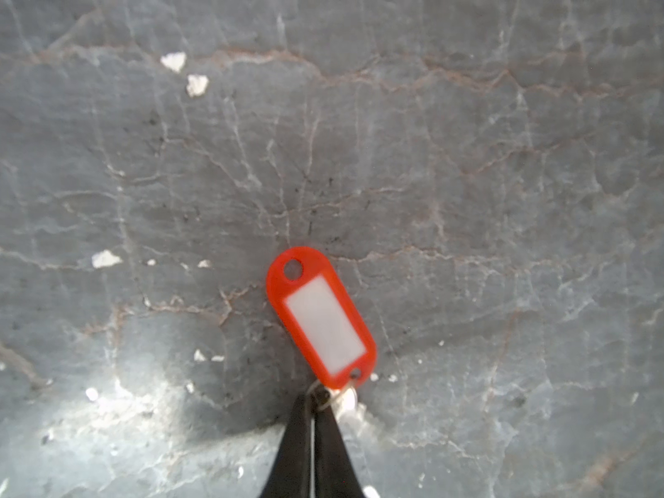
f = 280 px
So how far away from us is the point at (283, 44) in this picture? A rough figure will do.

Approximately 0.08 m

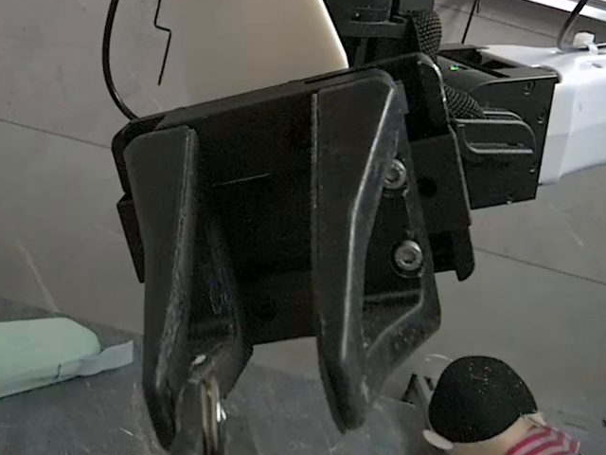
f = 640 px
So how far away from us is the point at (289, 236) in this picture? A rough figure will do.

Approximately 0.19 m

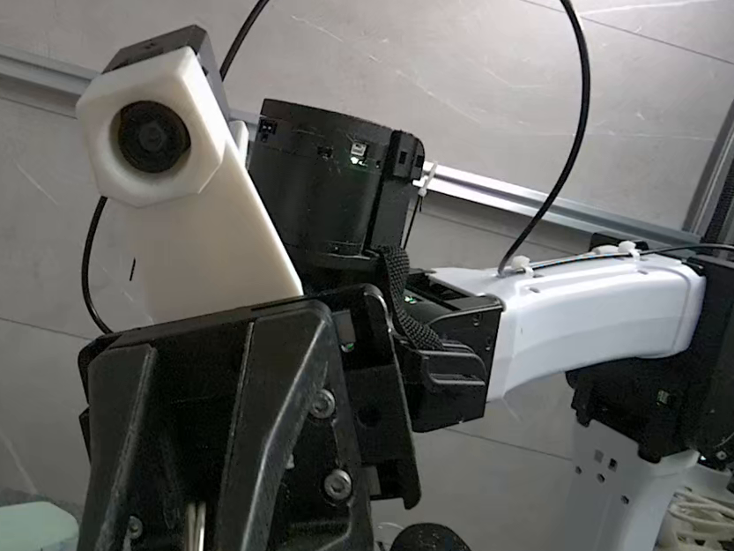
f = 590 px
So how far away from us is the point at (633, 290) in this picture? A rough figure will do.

Approximately 0.41 m

